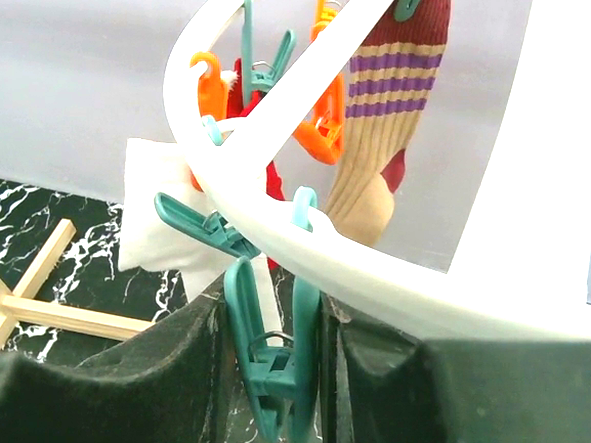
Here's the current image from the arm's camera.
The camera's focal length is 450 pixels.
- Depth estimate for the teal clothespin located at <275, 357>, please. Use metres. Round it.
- 0.13 m
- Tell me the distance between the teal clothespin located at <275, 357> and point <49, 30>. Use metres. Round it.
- 0.49 m
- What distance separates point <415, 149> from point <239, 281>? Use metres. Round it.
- 0.40 m
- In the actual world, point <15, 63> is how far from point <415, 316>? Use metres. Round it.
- 0.58 m
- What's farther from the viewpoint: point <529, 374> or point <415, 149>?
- point <415, 149>
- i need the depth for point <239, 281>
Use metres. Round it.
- 0.13 m
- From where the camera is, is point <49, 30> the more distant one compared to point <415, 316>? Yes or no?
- yes
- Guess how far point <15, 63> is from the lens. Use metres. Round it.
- 0.51 m
